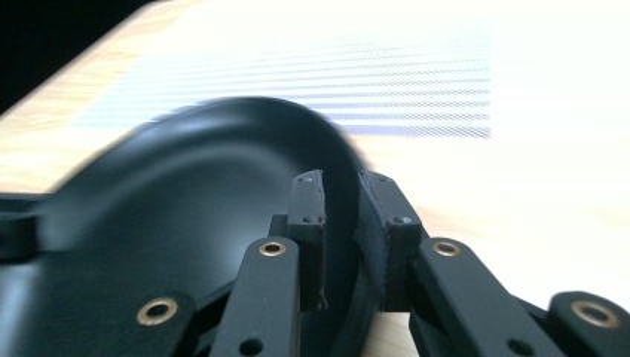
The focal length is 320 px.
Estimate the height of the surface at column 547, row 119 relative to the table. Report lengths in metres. 0.000 m.
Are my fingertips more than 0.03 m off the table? Yes.
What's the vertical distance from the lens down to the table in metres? 0.154 m.
